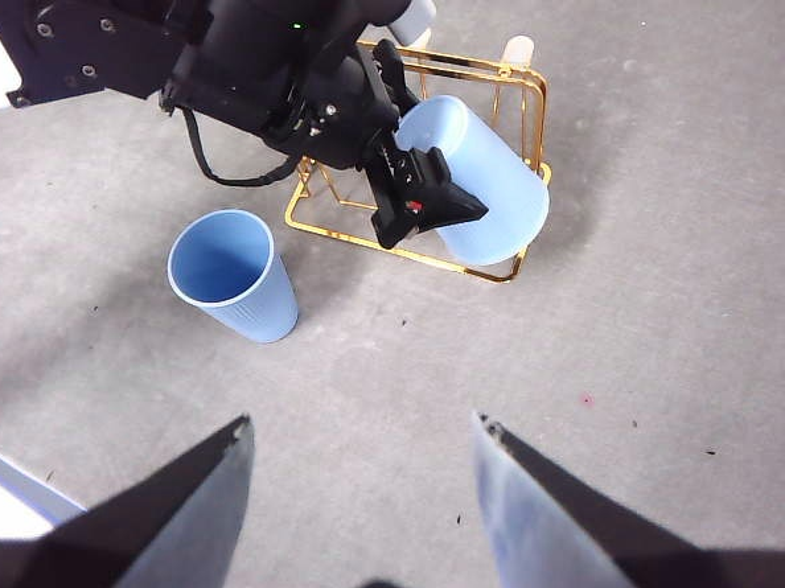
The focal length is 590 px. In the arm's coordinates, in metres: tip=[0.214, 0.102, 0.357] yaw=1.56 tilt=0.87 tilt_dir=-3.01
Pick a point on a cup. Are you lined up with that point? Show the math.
Cup: at (225, 264)
Going straight down, the gripper lands at: (445, 581)
Error right in the picture ≈ -0.171 m
Error up in the picture ≈ 0.239 m
Picture right, in the arm's axes = (cos(yaw), sin(yaw)) = (cos(1.56), sin(1.56)) = (0.011, 1.000)
Picture up, in the arm's axes = (-sin(yaw), cos(yaw)) = (-1.000, 0.011)
Move = error right · picture right + error up · picture up = -0.171 · (0.011, 1.000) + 0.239 · (-1.000, 0.011) = (-0.241, -0.168) m
Target = tip + move = (0.214, 0.102) + (-0.241, -0.168) = (-0.027, -0.066) m
Length of the move = √((-0.241)² + (-0.168)²) = 0.294 m
Lined up (within 0.02 m)? 0.294 ≥ 0.02, so no
